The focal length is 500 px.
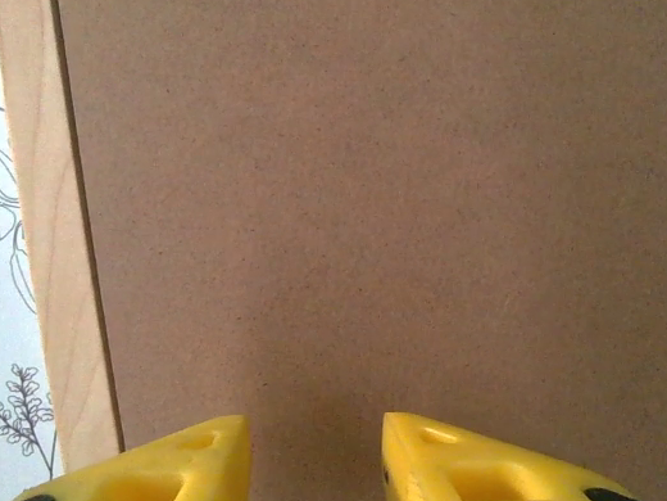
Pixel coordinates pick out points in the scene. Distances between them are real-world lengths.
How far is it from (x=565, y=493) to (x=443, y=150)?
76mm

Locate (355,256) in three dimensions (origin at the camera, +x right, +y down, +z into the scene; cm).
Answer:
(0.5, 0.1, 11.8)

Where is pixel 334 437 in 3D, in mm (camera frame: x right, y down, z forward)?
(0, 44, 119)

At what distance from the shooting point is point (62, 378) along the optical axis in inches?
4.73

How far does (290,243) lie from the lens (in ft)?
0.388

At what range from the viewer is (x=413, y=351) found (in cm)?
11.9

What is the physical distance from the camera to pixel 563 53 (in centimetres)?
11.8

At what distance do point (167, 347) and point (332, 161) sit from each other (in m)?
0.060

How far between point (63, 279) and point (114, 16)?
0.213ft

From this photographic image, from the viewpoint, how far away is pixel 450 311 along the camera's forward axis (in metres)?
0.119

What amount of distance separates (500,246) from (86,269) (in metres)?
0.099

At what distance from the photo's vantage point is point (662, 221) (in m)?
0.119

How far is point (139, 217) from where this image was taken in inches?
4.66

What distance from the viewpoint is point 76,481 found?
6.6 centimetres

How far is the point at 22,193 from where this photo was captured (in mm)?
119

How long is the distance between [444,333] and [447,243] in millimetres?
21

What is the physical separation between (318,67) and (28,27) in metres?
0.072

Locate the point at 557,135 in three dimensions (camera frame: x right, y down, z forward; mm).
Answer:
(52, -27, 118)
